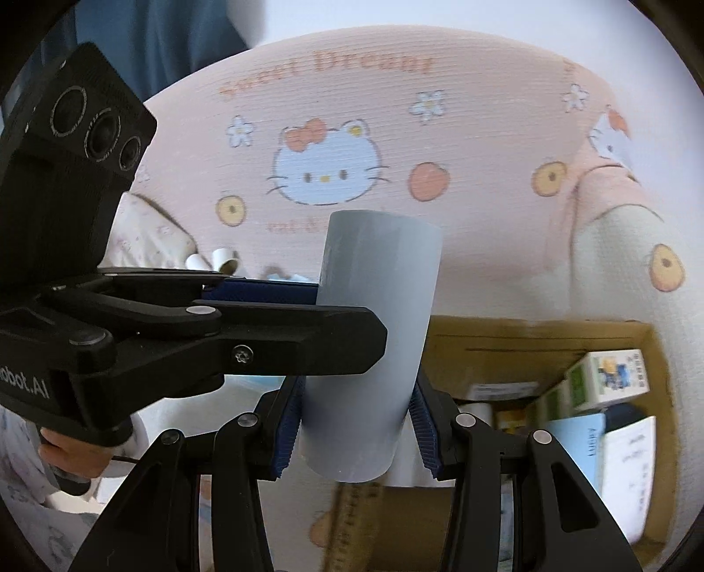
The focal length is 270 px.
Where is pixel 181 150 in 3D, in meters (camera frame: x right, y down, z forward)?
(-0.318, -0.268, 0.371)

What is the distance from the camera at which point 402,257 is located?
0.282 feet

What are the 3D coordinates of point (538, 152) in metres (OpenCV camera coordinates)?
(0.266, -0.205, 0.281)

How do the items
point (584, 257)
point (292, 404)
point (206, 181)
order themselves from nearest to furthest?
point (292, 404) < point (584, 257) < point (206, 181)

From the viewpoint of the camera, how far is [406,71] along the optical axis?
0.283 m

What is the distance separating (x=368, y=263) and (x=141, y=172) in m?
0.607

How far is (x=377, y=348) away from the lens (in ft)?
0.272

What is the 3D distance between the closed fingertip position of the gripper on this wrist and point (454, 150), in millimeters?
357

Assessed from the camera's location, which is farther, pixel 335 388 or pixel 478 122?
pixel 478 122

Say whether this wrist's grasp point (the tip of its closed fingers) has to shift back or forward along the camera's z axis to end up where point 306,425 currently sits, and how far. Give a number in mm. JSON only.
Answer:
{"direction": "back", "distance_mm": 28}

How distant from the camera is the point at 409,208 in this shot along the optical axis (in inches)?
15.91

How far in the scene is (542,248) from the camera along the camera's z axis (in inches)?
13.12

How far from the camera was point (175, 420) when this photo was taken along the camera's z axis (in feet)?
0.988

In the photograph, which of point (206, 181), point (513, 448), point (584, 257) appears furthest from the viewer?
point (206, 181)

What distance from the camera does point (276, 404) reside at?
0.087m

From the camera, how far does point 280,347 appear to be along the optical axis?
0.217 feet

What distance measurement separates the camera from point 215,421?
30.4 centimetres

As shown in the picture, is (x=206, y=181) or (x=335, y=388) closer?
(x=335, y=388)

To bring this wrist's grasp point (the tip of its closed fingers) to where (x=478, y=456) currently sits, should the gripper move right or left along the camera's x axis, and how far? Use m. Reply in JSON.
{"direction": "right", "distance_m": 0.034}

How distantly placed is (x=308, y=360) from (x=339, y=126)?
0.388 metres

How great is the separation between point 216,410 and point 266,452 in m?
0.320

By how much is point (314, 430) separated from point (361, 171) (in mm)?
386

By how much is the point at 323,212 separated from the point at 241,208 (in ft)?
0.506

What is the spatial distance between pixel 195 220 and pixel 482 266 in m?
0.532

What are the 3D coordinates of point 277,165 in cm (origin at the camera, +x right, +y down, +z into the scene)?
(-12.5, -21.2, 39.5)

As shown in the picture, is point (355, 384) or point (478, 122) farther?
point (478, 122)

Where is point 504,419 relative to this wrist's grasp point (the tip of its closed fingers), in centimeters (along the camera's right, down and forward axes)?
(17.5, 10.9, 12.9)
